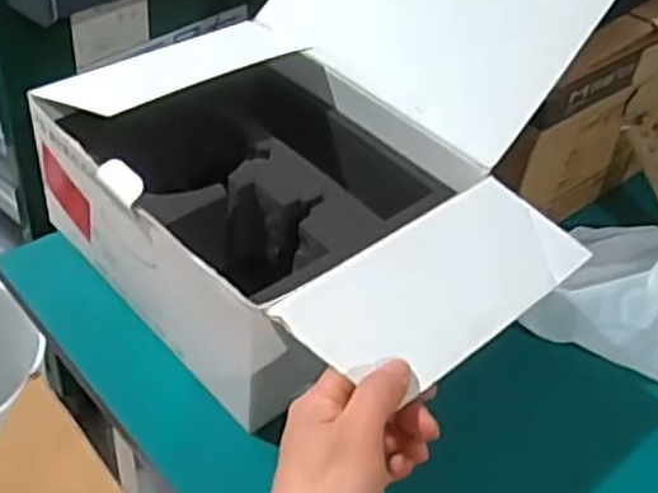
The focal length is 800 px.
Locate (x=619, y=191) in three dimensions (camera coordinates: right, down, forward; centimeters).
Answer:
(27.1, -5.2, 74.7)

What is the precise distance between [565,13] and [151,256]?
32.7 cm

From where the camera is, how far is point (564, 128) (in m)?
0.601

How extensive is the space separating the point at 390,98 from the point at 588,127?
16.1cm

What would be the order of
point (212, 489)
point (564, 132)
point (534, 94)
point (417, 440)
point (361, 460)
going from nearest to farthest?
point (361, 460) < point (417, 440) < point (212, 489) < point (534, 94) < point (564, 132)

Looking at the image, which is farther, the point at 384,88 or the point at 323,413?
the point at 384,88

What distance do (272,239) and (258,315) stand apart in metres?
0.131

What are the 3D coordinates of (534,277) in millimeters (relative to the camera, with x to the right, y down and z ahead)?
(125, 19, 490)

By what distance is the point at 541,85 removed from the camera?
54.6 centimetres

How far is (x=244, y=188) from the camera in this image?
1.831 ft

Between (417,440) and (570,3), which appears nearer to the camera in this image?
(417,440)

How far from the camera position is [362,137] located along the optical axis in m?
0.621

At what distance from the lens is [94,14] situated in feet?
2.871

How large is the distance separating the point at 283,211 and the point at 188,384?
0.443 ft

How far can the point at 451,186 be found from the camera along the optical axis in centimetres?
58.0

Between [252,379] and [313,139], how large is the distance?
0.243 meters

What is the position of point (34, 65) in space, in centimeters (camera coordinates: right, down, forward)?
(-31.8, -19.6, 84.8)

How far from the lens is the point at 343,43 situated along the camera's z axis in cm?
62.9

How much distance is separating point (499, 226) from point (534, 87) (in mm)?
109

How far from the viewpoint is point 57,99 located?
1.833ft

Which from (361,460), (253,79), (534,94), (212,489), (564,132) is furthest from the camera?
(253,79)

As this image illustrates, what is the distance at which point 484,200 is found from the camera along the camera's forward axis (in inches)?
20.77

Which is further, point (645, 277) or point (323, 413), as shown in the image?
point (645, 277)
